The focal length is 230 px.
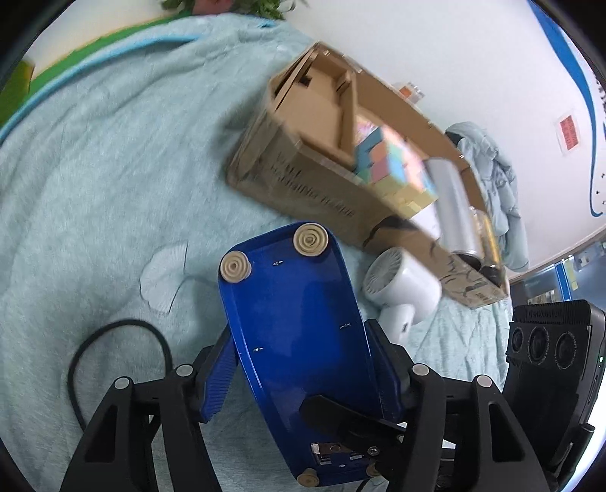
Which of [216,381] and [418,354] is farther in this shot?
[418,354]

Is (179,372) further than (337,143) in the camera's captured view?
No

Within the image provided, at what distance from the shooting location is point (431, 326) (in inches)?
10.77

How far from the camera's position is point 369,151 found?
181 millimetres

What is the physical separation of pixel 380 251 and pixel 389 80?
93.1cm

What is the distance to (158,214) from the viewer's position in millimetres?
157

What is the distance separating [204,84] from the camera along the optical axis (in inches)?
8.98

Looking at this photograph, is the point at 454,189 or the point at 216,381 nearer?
the point at 216,381

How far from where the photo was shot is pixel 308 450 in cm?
9.8

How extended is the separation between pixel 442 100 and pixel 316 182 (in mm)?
1057

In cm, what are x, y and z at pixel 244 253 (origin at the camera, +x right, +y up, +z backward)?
(-3.0, 0.5, -11.7)

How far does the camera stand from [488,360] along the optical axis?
1.119 ft

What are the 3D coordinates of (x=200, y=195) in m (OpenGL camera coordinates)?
(-0.089, 0.059, -0.182)

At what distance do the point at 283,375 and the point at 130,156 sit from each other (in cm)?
21.8

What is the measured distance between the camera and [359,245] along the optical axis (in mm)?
246

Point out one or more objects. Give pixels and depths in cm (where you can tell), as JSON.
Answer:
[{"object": "cardboard box", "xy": [322, 204], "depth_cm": 19.9}, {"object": "teal blanket", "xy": [94, 181]}, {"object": "blue stapler", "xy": [299, 333], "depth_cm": 10.7}]

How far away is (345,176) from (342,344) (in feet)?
0.399

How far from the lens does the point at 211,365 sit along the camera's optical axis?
0.082 meters
